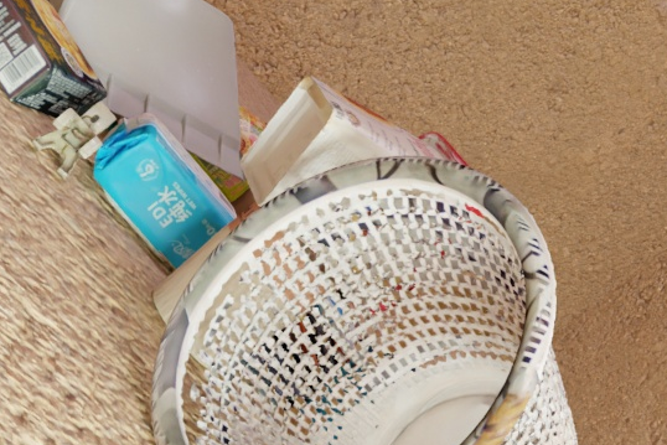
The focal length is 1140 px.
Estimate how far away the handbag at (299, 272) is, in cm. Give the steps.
Edge pixels: (308, 202), (308, 362)
Actual span: about 14.8 cm
Span in the image = 362 - 202 = 160 px
Distance = focal length * actual span / span in the image = 1140 * 14.8 / 160 = 105.5 cm
